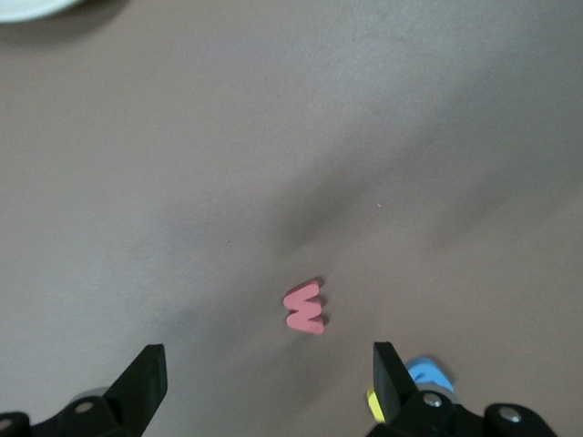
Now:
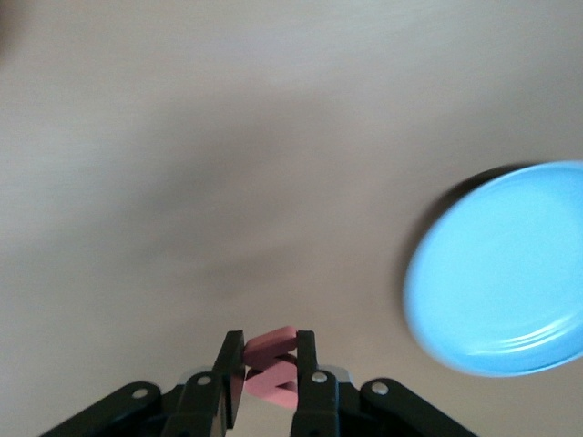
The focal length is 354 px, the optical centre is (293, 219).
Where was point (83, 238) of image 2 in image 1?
[308, 143]
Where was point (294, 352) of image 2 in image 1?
on the gripper
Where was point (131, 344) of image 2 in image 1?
[392, 290]
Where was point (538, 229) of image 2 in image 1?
out of view
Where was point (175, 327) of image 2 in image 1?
[450, 242]
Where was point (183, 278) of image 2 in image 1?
[450, 158]
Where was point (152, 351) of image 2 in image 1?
[423, 294]
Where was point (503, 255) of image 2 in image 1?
out of view
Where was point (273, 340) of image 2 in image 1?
moved
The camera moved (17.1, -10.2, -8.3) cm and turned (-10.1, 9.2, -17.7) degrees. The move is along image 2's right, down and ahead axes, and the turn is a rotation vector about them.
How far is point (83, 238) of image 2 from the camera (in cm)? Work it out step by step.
Same point in image 1: (308, 143)
Lens distortion: small
With the camera's turn undone = (308, 143) rotated by (10.1, -9.2, 17.7) degrees = (285, 75)
Parallax in x = 285 - 83 = 202 px
Pixels from centre = 285 - 293 = -8 px
Depth = (focal length * move right - pixels from centre * move ahead) / parallax = (354 * 17.1 - (-8) * (-8.3)) / 202 = (6053.4 - 66.4) / 202 = 5987 / 202 = 29.6 cm
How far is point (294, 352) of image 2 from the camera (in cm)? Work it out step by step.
Same point in image 1: it moves with the camera, so can't triangulate
Depth by eye: about 15.3 cm
